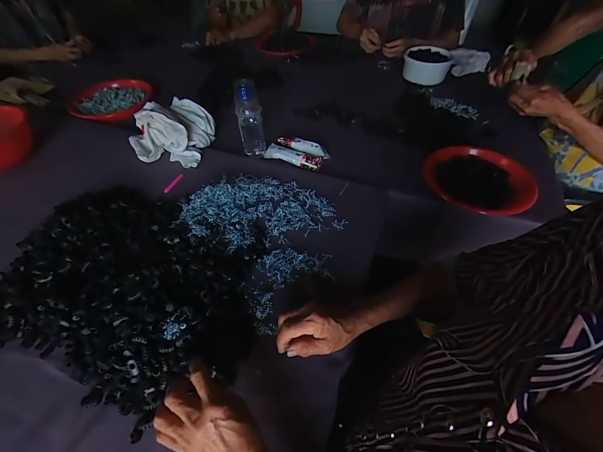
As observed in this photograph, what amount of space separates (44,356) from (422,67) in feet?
3.762

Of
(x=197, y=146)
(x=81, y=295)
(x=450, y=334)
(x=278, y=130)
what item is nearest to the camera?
(x=450, y=334)

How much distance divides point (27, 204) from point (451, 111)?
1.121 meters

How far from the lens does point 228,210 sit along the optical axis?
1.925 feet

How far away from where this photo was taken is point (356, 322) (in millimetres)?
397

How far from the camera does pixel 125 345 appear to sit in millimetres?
381

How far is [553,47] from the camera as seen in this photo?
2.359ft

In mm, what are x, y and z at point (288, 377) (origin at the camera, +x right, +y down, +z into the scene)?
(-19, 215, 393)

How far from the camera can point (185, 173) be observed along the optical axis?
0.681 meters

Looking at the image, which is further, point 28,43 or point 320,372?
point 28,43

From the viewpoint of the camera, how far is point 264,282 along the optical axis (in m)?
0.485

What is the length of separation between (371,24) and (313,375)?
1210mm

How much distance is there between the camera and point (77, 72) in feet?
3.927

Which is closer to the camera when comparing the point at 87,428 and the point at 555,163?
the point at 87,428

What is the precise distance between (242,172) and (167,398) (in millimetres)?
488

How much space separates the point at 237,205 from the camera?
23.54 inches

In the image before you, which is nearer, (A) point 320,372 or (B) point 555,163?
(A) point 320,372

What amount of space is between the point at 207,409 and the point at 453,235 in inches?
23.98

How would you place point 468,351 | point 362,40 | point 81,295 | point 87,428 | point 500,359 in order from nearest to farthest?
point 500,359 < point 468,351 < point 87,428 < point 81,295 < point 362,40

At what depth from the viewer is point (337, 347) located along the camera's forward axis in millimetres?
384

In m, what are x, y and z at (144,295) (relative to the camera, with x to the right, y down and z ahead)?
(-0.241, 0.106, 0.426)

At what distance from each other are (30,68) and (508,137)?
1808mm

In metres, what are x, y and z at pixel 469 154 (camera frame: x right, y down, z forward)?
(0.409, -0.174, 0.677)
